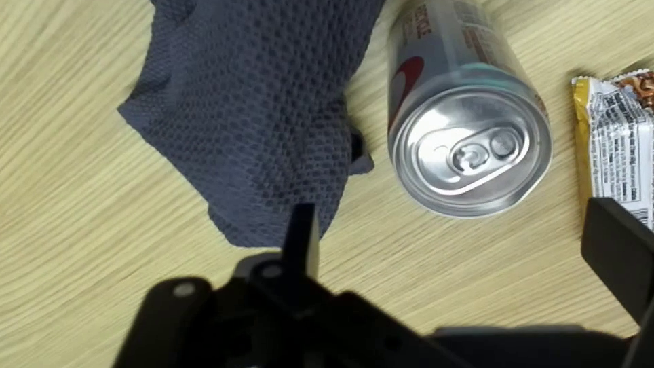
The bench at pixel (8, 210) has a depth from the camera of 34.5 centimetres.
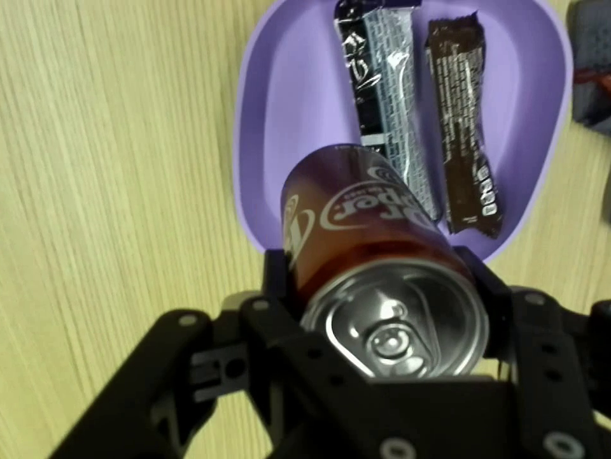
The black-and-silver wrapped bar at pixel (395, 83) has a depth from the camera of 25.6 centimetres.
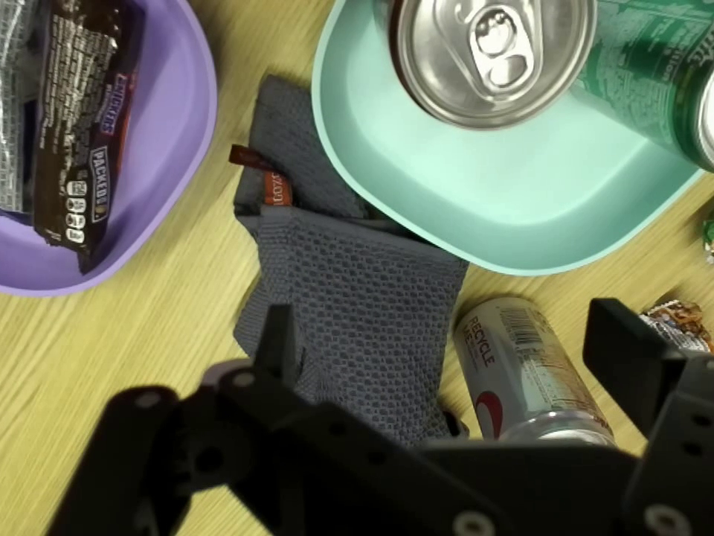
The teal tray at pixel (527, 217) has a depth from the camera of 30.0 centimetres.
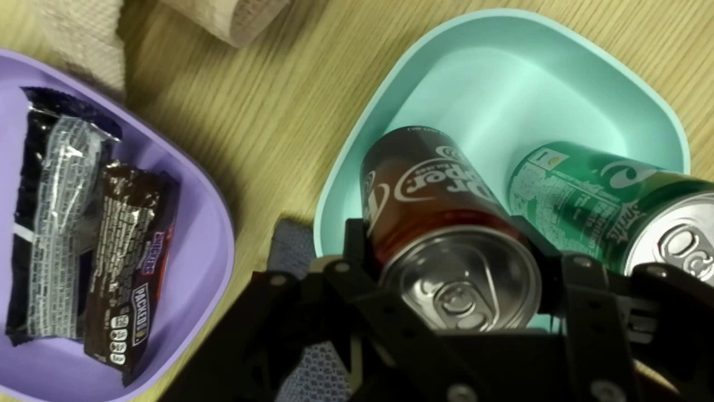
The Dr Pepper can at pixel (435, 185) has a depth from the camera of 14.9 centimetres.
